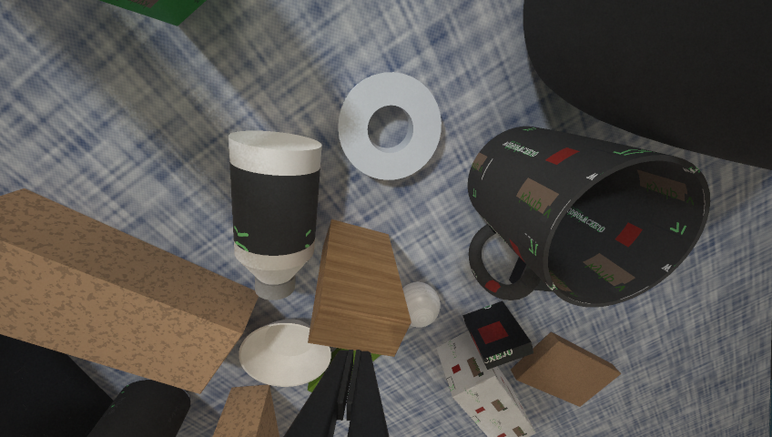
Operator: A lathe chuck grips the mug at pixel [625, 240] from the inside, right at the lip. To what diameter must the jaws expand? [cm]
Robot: Approx. 8 cm
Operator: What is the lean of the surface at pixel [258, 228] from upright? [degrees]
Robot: Approx. 79 degrees
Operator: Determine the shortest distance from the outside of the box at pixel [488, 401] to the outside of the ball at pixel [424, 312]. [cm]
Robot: Approx. 6 cm
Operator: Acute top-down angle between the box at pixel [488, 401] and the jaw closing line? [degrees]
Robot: Approx. 56 degrees
